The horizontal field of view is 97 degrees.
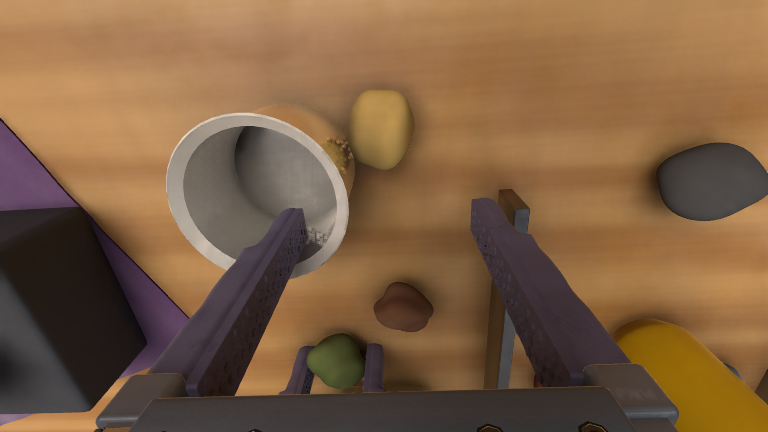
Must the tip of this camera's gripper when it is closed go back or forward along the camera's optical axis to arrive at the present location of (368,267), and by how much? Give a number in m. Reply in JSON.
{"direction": "forward", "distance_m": 0.048}

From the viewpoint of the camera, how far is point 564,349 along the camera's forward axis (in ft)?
0.257

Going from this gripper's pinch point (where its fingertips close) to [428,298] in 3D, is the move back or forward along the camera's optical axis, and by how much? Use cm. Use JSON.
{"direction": "forward", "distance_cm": 5.7}

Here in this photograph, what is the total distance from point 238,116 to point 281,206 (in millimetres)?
80

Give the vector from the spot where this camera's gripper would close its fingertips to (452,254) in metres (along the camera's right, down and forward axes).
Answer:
(0.041, 0.022, 0.043)

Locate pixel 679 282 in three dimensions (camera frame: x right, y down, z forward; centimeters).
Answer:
(18.6, 4.2, 21.6)

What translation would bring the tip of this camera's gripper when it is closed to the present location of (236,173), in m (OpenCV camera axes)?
(-0.083, -0.025, 0.021)

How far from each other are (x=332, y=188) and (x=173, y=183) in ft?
0.256

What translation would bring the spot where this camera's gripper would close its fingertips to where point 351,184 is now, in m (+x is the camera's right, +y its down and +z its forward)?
(-0.018, -0.018, 0.008)

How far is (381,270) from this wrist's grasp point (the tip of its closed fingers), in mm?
59

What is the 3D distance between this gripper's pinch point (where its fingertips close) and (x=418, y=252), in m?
0.051

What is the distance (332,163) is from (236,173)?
85 mm

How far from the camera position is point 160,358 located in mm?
84

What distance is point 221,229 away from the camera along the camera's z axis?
6.35 inches

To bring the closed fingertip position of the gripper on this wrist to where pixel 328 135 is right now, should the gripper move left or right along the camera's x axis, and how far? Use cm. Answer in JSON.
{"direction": "left", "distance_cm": 2.7}

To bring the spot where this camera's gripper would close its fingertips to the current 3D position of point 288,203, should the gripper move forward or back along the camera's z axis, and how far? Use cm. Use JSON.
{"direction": "forward", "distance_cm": 2.8}

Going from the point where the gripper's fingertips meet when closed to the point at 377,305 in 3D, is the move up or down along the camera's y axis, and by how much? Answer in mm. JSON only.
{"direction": "down", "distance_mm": 55}

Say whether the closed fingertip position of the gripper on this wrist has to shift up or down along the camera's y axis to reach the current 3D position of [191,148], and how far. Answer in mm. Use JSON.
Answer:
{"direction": "up", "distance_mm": 27}

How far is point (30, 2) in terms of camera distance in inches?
6.26

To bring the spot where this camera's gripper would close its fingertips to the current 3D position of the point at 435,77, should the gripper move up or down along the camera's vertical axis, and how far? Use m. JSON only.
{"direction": "up", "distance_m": 0.070}
